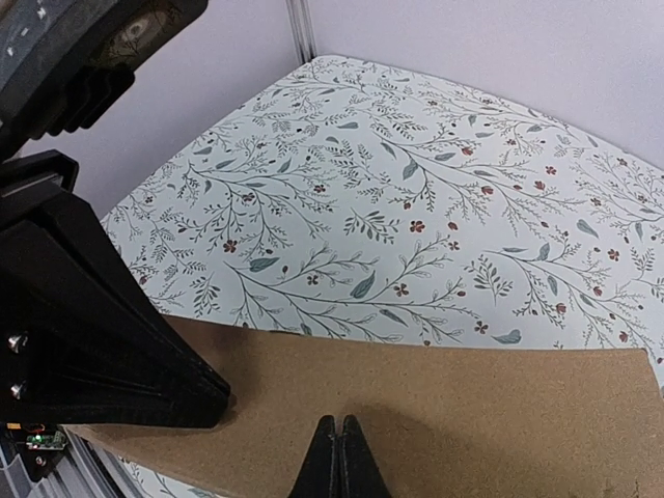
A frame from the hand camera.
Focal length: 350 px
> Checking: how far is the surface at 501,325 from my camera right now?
Approx. 292 mm
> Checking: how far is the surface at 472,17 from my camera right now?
Approx. 440 mm
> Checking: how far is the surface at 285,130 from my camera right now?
Approx. 511 mm
